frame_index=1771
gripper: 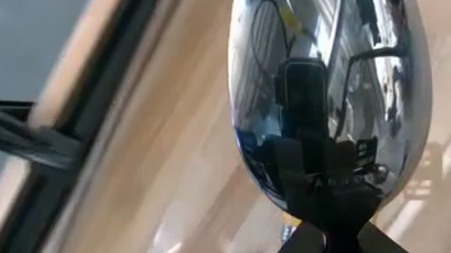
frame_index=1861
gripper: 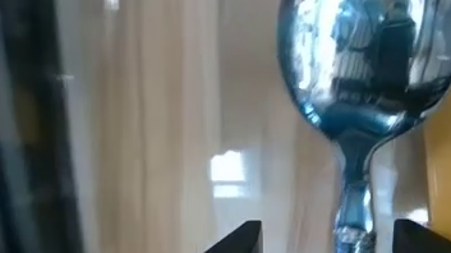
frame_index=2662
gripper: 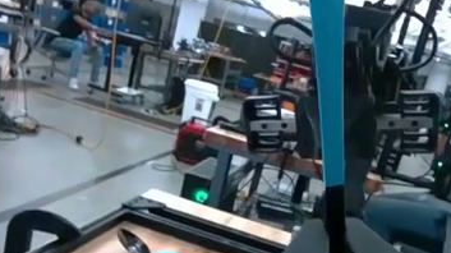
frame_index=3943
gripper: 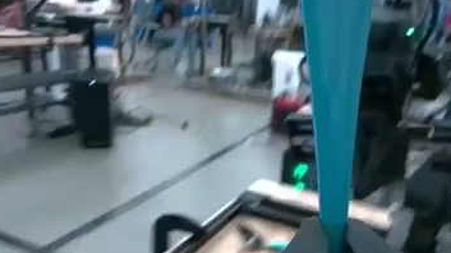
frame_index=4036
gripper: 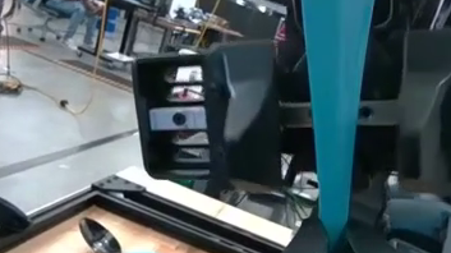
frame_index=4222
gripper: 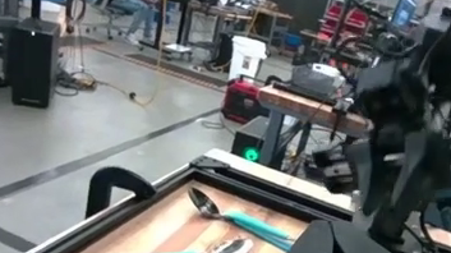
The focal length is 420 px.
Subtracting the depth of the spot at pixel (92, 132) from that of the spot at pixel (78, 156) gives -0.438 metres.
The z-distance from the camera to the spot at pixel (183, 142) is 3.397 metres.
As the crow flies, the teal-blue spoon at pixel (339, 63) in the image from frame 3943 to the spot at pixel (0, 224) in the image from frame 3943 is 2.748 metres.
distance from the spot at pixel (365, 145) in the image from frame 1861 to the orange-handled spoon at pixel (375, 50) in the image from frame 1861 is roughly 0.020 metres
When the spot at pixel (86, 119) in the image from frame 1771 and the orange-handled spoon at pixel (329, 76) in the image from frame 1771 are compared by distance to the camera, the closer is the orange-handled spoon at pixel (329, 76) in the image from frame 1771.
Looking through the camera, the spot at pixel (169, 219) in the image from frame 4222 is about 0.633 metres away.
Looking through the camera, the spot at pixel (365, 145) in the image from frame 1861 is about 0.085 metres away.
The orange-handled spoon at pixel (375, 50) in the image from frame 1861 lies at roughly 0.077 metres from the camera.
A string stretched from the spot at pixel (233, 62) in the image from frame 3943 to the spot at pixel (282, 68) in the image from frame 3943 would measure 0.991 metres.
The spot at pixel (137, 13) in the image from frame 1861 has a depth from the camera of 0.118 metres.
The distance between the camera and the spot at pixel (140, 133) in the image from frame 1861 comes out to 0.131 metres.
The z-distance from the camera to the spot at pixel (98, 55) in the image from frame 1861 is 0.127 metres.
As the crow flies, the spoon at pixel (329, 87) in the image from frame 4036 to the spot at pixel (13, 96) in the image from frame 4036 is 4.138 metres.
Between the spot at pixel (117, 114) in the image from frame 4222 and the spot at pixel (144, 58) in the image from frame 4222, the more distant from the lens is the spot at pixel (144, 58) in the image from frame 4222.
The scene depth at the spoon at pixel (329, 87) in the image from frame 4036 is 0.090 metres.
